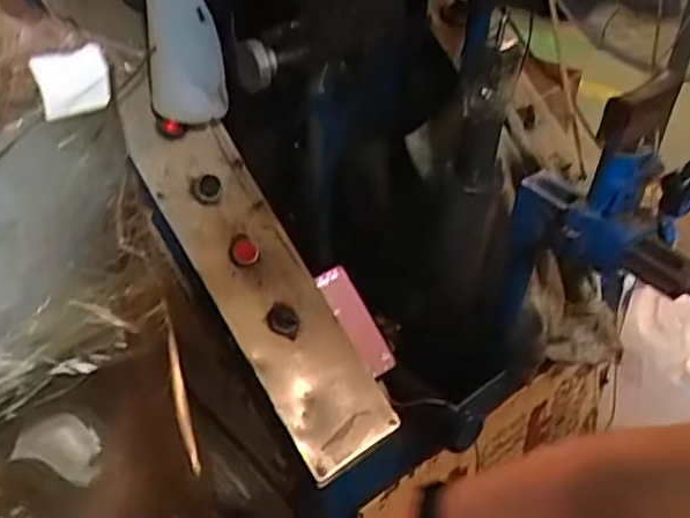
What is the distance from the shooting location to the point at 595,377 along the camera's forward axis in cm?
116.6

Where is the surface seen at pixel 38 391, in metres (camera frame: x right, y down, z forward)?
(-0.158, 0.068, 0.353)

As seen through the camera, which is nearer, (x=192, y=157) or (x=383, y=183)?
(x=192, y=157)

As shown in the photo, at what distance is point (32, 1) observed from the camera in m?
0.822

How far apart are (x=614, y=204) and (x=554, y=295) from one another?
270 millimetres

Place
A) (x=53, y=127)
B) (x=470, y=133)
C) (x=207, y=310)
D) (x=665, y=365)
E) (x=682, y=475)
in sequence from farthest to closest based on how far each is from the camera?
(x=665, y=365) > (x=470, y=133) > (x=207, y=310) > (x=682, y=475) > (x=53, y=127)

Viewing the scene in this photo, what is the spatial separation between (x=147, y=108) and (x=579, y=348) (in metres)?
0.677

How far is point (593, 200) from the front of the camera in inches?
27.70

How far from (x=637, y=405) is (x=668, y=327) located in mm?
162

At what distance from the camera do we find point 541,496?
0.391 m

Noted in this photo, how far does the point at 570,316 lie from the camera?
1.040 meters

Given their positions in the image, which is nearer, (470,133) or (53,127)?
(53,127)

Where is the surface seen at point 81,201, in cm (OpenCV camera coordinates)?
(-12.1, -2.6, 31.6)

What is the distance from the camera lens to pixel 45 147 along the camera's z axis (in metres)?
0.290

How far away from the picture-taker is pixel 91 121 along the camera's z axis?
11.78 inches

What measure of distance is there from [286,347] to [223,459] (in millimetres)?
251

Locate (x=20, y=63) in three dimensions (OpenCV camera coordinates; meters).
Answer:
(-0.129, -0.078, 0.270)

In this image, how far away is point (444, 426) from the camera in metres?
0.852

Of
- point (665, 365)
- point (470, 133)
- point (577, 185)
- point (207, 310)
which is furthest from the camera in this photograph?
point (665, 365)

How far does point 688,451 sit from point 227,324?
1.711ft

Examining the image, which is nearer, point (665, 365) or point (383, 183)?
point (383, 183)

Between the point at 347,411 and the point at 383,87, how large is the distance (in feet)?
1.517

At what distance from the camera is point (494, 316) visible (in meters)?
1.102
